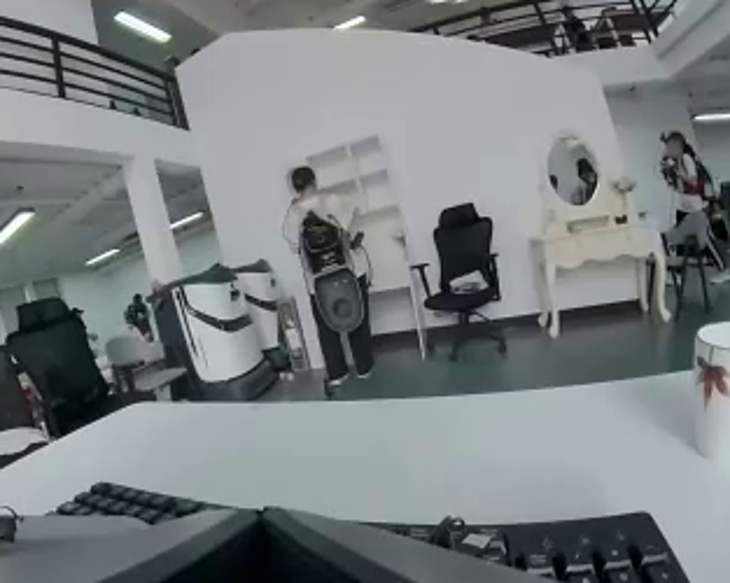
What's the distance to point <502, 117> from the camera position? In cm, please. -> Roughly 299.7 cm.
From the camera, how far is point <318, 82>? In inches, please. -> It's roughly 125.3 in from the lens.
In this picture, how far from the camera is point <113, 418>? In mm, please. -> Estimated at 552 mm.
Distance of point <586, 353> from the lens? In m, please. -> 2.366 m, roughly.
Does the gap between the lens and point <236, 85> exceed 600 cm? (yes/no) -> no
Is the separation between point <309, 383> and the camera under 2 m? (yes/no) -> no
